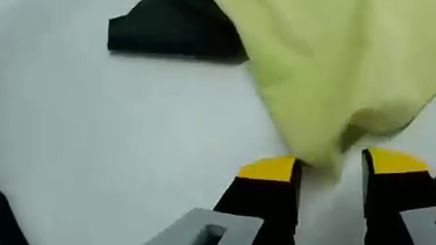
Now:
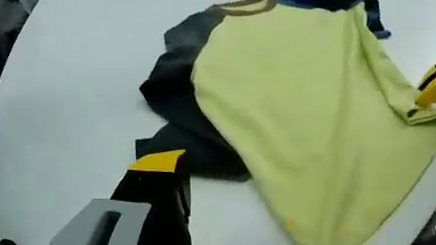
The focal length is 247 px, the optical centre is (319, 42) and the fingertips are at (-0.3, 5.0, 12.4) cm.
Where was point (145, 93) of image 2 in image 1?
out of view
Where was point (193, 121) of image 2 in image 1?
out of view
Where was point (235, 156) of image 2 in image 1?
[228, 25]
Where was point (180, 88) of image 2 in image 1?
out of view
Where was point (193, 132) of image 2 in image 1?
[181, 3]
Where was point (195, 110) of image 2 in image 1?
out of view
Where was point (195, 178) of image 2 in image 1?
[176, 60]
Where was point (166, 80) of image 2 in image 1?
out of view
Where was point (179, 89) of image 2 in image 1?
out of view
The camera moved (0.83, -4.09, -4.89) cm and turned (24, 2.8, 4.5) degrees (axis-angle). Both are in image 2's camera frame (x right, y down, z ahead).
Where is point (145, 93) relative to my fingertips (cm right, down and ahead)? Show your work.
Match in image 1: out of view, so can't triangulate
Estimated depth ≈ 21.8 cm
Right of the camera ≈ -19.1 cm
Down from the camera ≈ 5.6 cm
Offset = (right, down, depth) − fingertips = (-19.1, 5.6, 21.8) − (-0.3, 5.0, 12.4) = (-18.8, 0.6, 9.4) cm
Between the fingers? no
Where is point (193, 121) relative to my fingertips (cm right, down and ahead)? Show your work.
Match in image 1: out of view, so can't triangulate
Estimated depth ≈ 21.3 cm
Right of the camera ≈ -12.5 cm
Down from the camera ≈ 7.8 cm
Offset = (right, down, depth) − fingertips = (-12.5, 7.8, 21.3) − (-0.3, 5.0, 12.4) = (-12.2, 2.8, 8.9) cm
Between the fingers? no
